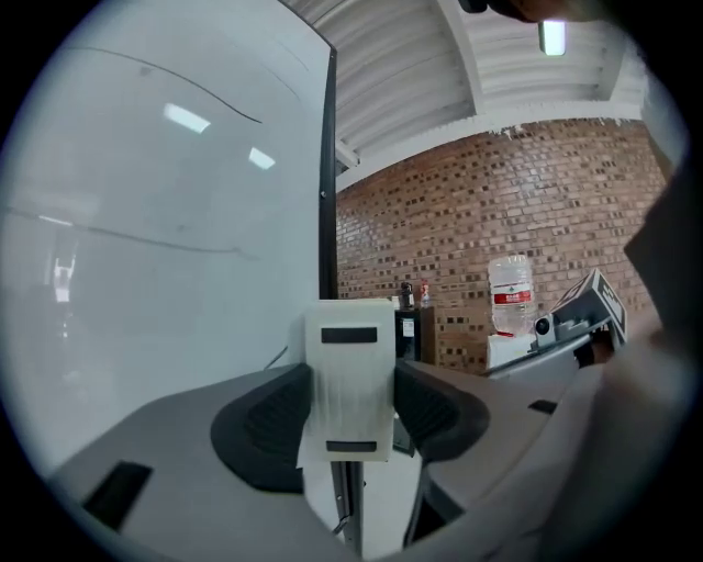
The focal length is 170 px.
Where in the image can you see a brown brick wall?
[528,198]

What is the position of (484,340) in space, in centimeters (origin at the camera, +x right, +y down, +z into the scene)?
(103.7, 47.7, 103.3)

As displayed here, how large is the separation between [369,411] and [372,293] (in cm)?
166.6

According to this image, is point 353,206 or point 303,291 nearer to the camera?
point 303,291

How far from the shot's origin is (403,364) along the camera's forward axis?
3.42 inches

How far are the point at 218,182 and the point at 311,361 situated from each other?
0.368 feet

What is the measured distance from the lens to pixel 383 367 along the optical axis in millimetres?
87

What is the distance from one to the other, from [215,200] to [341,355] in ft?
0.353

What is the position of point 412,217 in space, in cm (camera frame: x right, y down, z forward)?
(59.2, -59.4, 148.5)

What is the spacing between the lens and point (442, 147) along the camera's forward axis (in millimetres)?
1260

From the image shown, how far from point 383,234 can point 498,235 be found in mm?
1047

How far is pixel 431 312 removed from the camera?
1.230 meters

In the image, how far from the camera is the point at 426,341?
1129 millimetres

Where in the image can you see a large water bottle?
(512,291)

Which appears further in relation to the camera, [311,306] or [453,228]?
[453,228]

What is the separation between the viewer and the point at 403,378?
0.079 meters

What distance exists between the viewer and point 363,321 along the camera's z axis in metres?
0.091

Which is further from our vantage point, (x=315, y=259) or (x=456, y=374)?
(x=315, y=259)

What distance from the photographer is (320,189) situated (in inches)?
5.18
